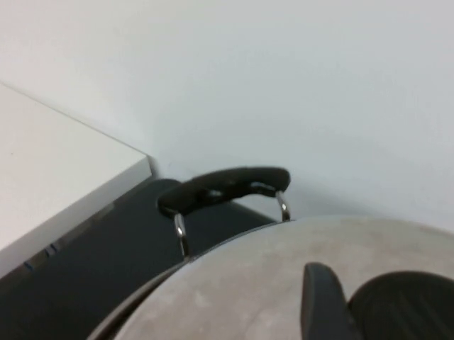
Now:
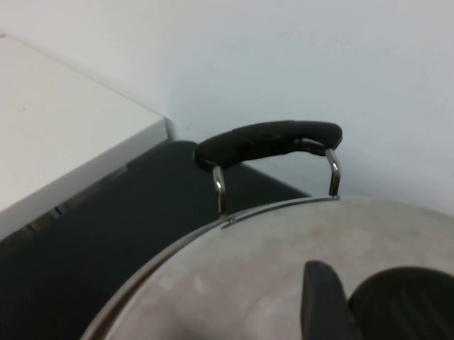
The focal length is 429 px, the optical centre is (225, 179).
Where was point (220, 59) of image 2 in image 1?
[194, 102]
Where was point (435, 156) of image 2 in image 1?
[391, 186]
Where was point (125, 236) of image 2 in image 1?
[109, 274]
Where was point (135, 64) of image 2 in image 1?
[118, 107]
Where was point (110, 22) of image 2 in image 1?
[92, 70]
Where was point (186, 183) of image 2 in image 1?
[167, 220]
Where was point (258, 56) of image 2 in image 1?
[228, 99]
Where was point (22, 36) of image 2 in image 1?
[11, 82]
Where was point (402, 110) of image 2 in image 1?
[358, 146]
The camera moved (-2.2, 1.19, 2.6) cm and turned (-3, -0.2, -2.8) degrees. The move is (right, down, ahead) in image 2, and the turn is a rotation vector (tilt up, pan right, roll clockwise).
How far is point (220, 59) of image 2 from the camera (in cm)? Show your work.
Same point in image 1: (194, 102)
Lens distortion: small
With the camera's turn undone = (194, 102) rotated by (3, 0.2, 2.8) degrees = (200, 77)
Shift in x = 200 - 220 = -20 px
Pixels from centre = 200 - 225 = -25 px
Depth = (focal length · move right - pixels from centre · move ahead) / shift = (429 · (-2.2) - (-25) · 2.6) / (-20) = (-943.8 - (-65)) / (-20) = -878.8 / (-20) = 43.9 cm
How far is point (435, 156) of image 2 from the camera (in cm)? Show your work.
Same point in image 1: (391, 186)
Lens distortion: small
With the camera's turn undone = (391, 186) rotated by (3, 0.2, 2.8) degrees = (393, 172)
Shift in x = 393 - 435 = -42 px
Pixels from centre = 393 - 225 = 168 px
Depth = (focal length · move right - pixels from centre · move ahead) / shift = (429 · (-2.2) - 168 · 2.6) / (-42) = (-943.8 - 436.8) / (-42) = -1380.6 / (-42) = 32.9 cm
